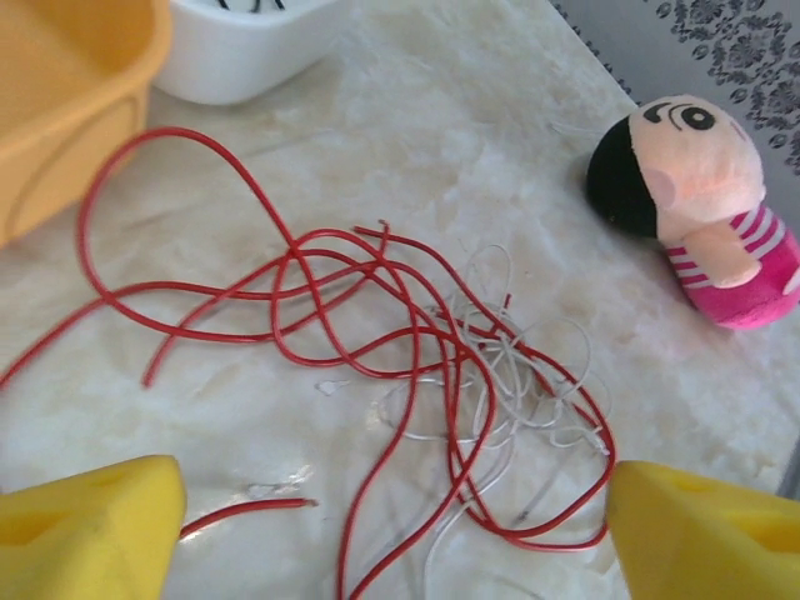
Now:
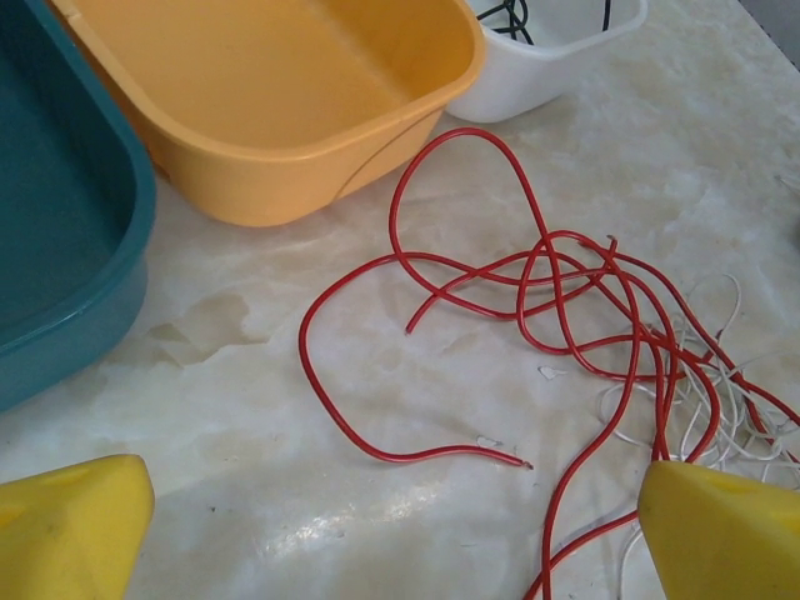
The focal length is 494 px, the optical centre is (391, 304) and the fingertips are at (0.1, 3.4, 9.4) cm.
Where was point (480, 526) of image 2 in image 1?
[264, 591]
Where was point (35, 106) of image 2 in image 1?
out of view
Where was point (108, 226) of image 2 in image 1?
out of view
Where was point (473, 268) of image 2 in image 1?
[220, 289]
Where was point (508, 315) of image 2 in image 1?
[267, 336]
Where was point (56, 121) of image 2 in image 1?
out of view
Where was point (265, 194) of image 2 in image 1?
out of view
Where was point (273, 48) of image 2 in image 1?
out of view
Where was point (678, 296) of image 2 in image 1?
[454, 275]
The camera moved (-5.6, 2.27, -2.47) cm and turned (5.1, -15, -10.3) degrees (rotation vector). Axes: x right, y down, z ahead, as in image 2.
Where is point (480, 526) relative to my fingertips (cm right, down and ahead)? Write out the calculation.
Same point in image 1: (264, 591)
Lens distortion: small
With the camera's turn undone = (264, 591) rotated by (-5.1, 15, 10.3) degrees = (339, 621)
Shift in x = 339 − 480 = -141 px
Pixels from centre = 339 − 391 = -52 px
Depth = (focal length × move right − pixels from centre × move ahead) ÷ shift = (494 × (-5.6) − (-52) × (-2.47)) ÷ (-141) = (-2766.4 − 128.44) ÷ (-141) = -2894.84 ÷ (-141) = 20.5 cm
Right of the camera = (x − centre x) × depth ÷ focal length = (480 − 391) × 20.5 ÷ 494 = 3.7 cm
Down from the camera = (y − centre y) × depth ÷ focal length = (526 − 304) × 20.5 ÷ 494 = 9.2 cm
Offset = (right, down, depth) − fingertips = (3.7, 9.2, 20.5) − (0.1, 3.4, 9.4) = (3.6, 5.8, 11.1) cm
Is that point where the fingertips would close? no
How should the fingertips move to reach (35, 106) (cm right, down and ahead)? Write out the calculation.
Same point in image 1: out of view, so can't triangulate
Estimated depth ≈ 21.3 cm
Right of the camera ≈ -15.6 cm
Down from the camera ≈ -8.6 cm
Offset = (right, down, depth) − fingertips = (-15.6, -8.6, 21.3) − (0.1, 3.4, 9.4) = (-15.7, -12.0, 11.9) cm
Is that point where the fingertips would close? no
